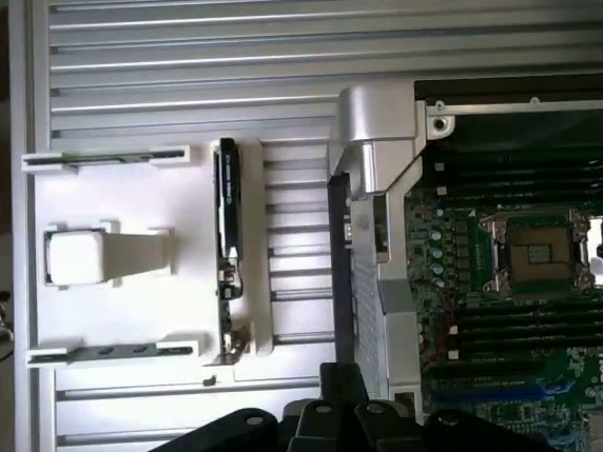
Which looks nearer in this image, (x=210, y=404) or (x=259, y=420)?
(x=259, y=420)

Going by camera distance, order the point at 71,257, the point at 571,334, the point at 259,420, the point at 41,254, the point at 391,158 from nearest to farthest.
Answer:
the point at 259,420
the point at 391,158
the point at 71,257
the point at 571,334
the point at 41,254

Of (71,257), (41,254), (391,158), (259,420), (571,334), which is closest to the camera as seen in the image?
(259,420)

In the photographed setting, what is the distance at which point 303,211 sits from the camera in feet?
1.25

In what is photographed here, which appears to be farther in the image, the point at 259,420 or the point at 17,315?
the point at 17,315

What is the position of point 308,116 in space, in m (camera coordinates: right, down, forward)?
(0.007, -0.102, 0.384)

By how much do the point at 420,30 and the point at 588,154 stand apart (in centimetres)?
18.8

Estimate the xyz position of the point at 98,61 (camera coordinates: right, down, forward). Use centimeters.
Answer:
(-19.3, -15.6, 39.2)

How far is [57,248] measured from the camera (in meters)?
0.23

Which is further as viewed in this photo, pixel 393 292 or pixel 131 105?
pixel 131 105

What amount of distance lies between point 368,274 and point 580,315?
232 millimetres

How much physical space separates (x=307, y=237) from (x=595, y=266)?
0.25m

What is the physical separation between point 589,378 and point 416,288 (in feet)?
0.55

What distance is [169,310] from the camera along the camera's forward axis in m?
0.37

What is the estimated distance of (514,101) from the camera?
0.21 metres

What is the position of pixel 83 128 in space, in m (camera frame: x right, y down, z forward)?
(-0.205, -0.092, 0.390)

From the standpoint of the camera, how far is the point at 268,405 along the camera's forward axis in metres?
0.37

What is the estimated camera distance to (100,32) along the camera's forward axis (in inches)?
15.46

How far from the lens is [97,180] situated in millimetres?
379

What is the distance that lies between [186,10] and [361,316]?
325 millimetres

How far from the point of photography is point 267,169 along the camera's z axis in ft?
1.26

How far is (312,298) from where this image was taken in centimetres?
37.8

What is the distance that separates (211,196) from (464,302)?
0.793ft
